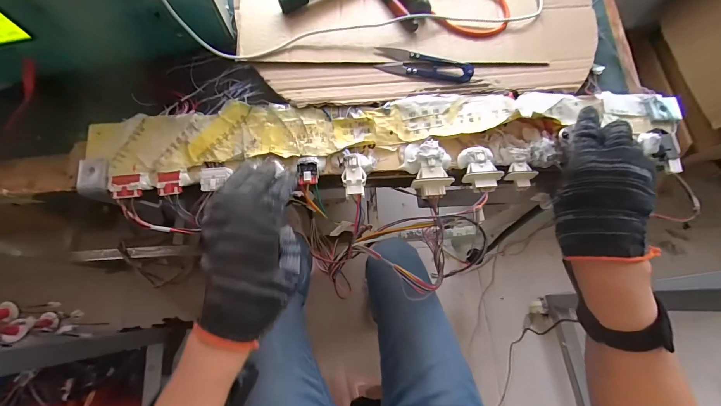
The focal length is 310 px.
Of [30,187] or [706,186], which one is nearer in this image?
[30,187]

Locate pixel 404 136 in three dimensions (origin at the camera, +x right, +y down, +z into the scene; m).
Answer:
(0.051, -0.075, 0.354)

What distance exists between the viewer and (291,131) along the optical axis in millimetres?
351

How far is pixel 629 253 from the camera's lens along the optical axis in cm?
26.3

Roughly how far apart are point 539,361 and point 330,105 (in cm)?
104.6

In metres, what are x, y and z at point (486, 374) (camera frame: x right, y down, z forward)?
(0.399, 0.542, 0.980)

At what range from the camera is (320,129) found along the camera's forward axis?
35.4 centimetres

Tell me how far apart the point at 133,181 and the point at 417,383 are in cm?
48.5

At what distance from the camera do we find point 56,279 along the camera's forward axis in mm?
886

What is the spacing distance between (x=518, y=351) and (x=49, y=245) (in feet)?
4.656

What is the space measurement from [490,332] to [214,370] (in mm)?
976

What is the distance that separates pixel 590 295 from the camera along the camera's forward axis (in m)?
0.284

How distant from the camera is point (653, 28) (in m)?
0.963

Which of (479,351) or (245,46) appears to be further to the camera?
(479,351)

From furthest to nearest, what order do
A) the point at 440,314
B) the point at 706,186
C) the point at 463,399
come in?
the point at 706,186 > the point at 440,314 > the point at 463,399

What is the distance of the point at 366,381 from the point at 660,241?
113.4 centimetres

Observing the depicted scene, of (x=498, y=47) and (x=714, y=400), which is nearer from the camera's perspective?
(x=498, y=47)

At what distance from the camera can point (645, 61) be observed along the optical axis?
1.003 m

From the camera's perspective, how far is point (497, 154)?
352 millimetres

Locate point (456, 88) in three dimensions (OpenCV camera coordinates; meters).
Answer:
(0.116, -0.139, 0.378)

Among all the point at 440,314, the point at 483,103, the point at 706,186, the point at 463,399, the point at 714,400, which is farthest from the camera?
the point at 706,186

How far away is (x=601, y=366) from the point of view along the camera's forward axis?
31.8cm

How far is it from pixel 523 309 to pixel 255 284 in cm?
105.8
